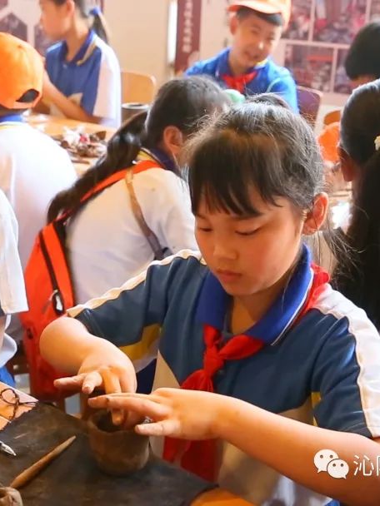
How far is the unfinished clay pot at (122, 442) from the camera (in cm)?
98.0
